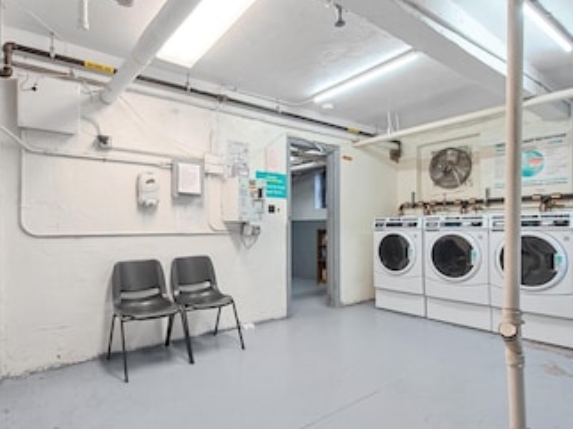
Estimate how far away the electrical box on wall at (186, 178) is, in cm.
318.8
